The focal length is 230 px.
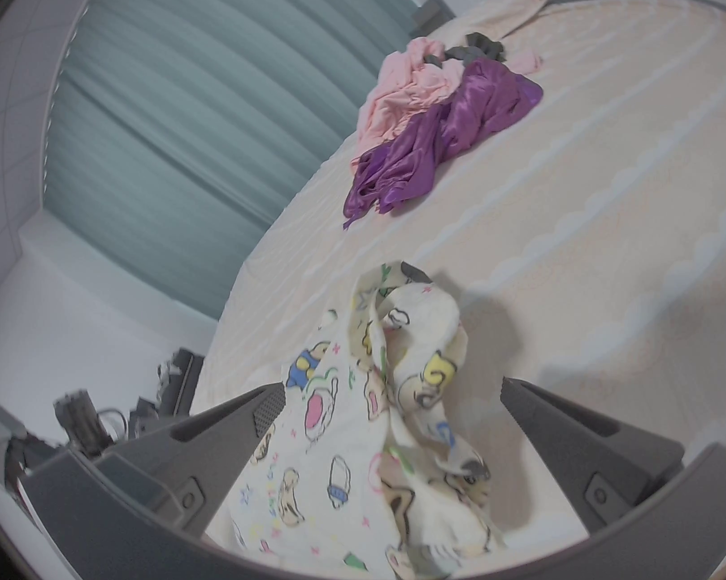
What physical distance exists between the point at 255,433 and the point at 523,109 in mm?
364

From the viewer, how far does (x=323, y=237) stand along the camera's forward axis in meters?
0.471

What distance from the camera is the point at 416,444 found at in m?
0.102

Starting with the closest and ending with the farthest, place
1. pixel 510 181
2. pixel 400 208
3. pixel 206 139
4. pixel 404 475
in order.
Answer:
pixel 404 475
pixel 510 181
pixel 400 208
pixel 206 139

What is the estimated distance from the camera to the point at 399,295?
0.444 feet

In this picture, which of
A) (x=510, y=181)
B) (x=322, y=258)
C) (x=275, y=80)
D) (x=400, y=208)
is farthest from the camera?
(x=275, y=80)

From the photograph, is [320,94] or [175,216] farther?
[175,216]

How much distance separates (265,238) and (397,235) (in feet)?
3.951

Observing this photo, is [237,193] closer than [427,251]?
No

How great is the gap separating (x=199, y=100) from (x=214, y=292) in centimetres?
174.4

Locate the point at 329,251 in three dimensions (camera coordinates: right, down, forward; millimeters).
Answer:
(-59, -67, 409)

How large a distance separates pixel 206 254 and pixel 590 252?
2347 mm

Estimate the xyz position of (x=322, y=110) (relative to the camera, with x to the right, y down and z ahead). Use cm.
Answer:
(-27.1, -106.8, 116.3)

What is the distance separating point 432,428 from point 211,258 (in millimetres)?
2287

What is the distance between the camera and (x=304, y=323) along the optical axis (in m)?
0.351

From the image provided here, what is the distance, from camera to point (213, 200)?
1.515 metres

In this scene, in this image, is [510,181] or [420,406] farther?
[510,181]

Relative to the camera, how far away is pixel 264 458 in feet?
0.644

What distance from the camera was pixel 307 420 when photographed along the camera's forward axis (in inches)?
7.08

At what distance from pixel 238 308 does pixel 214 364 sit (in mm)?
235

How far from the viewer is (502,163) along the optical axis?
0.623 ft

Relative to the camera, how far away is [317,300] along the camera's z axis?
0.353 meters

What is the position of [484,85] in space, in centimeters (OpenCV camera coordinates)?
(13.4, -23.3, 18.4)
